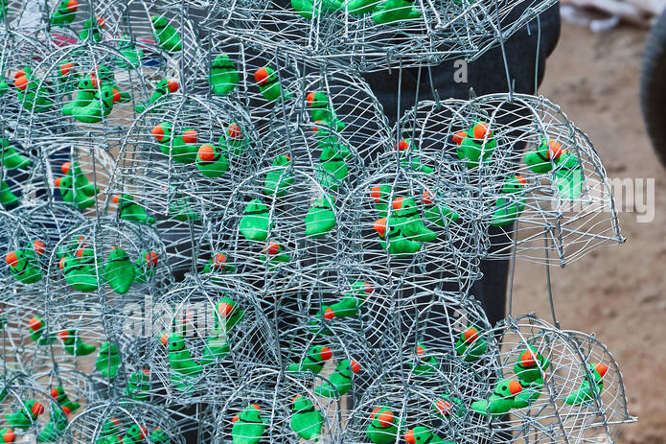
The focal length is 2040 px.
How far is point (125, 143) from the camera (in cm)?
163.2
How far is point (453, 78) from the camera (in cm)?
161.9
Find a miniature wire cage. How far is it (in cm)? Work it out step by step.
Position in the image: (523, 172)
Edges: (423, 103), (620, 239)
Size in pixels = √((620 − 423)² + (239 − 103)²) = 239 px
Actual size ≈ 18.4 cm
Distance from the camera = focal length × actual size / size in pixels = 2040 × 18.4 / 239 = 157.1 cm
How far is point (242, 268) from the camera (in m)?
1.622
